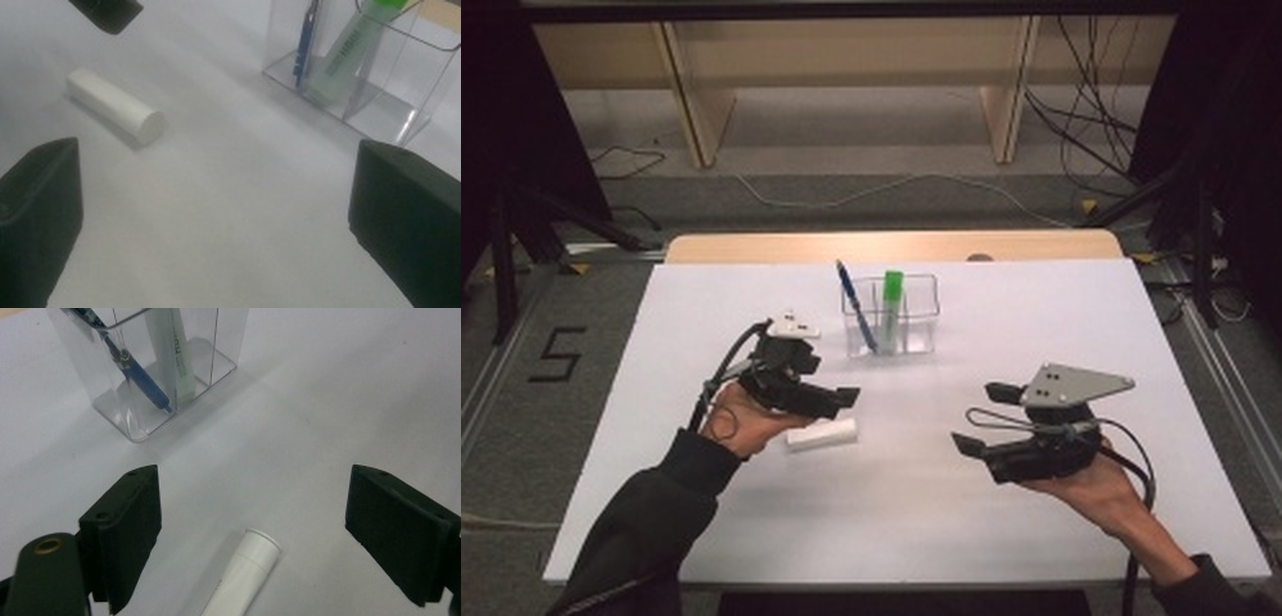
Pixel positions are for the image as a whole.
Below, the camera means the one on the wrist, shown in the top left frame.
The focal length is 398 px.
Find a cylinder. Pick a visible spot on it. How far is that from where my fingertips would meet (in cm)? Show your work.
Where the fingertips would meet: pixel (211, 158), depth ≈ 11.2 cm
Cylinder: pixel (117, 106), depth ≈ 28.6 cm
Forward = object depth − fingertip depth = 28.6 − 11.2 = 17.4 cm
Right of the fingertips ≈ -5.4 cm
Down from the fingertips ≈ -2.7 cm
Straight-line distance = √(forward² + right² + down²) = √(17.4² + (-5.4)² + (-2.7)²) = 18.4 cm
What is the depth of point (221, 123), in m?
0.30
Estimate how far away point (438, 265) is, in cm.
7.2
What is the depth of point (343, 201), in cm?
25.2
